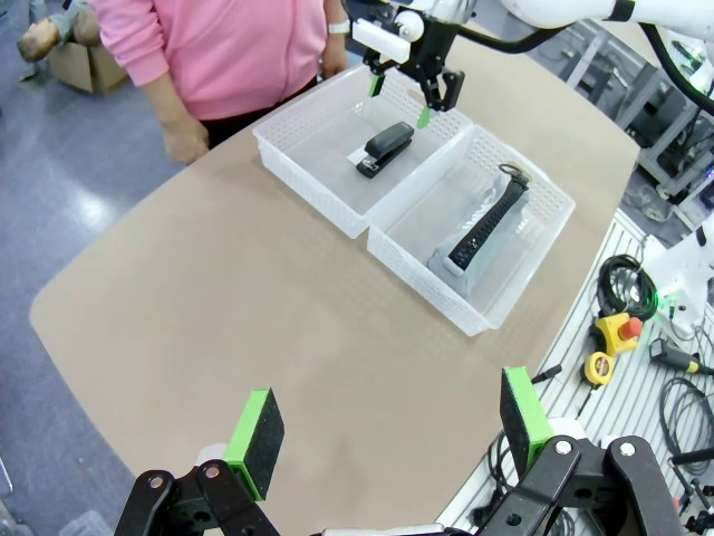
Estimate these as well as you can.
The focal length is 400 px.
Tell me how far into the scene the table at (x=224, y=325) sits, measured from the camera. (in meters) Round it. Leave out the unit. 0.50
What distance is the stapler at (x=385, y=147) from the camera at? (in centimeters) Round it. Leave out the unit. 61
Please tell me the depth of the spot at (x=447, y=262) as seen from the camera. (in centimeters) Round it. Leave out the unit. 50
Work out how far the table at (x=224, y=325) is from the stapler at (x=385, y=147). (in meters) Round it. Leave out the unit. 0.36
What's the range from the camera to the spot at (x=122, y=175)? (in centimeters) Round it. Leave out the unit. 161
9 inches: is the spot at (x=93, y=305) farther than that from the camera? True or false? true
